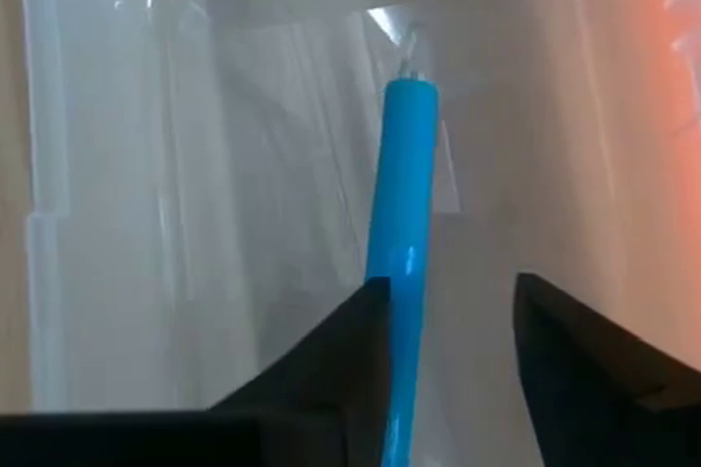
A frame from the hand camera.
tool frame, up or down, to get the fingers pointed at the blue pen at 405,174 up
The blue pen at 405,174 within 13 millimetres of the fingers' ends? no
